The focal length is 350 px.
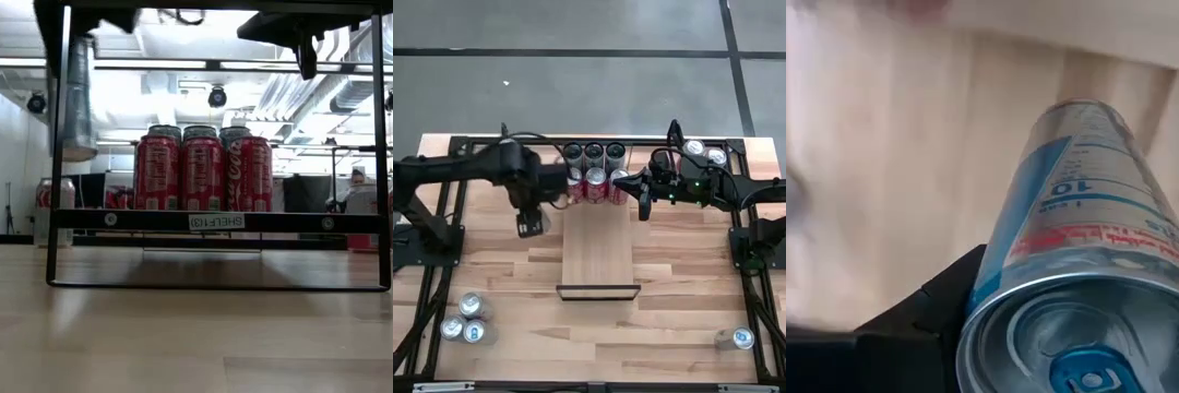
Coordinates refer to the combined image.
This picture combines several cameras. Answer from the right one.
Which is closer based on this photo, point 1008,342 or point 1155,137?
point 1008,342

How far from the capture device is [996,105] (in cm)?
28.6

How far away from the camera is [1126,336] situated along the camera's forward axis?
0.208ft

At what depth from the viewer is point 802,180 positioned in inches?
13.45

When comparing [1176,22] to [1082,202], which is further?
[1176,22]

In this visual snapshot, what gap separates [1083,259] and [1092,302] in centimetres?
1.1

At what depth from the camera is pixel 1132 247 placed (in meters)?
0.061

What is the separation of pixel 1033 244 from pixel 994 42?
0.240m

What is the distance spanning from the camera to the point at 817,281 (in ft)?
1.231

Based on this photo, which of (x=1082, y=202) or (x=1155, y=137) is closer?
(x=1082, y=202)

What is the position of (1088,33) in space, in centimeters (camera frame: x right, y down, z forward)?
(6.8, -10.4, 21.8)

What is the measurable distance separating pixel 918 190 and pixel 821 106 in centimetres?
10.5

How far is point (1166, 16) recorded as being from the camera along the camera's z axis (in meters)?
0.207

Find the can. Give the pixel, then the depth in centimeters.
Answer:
(1099,272), 5.7 centimeters

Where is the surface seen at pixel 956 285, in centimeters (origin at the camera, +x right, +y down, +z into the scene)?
(-0.5, 1.8, 7.3)

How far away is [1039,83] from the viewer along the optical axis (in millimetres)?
274

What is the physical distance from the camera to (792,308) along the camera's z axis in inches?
15.41
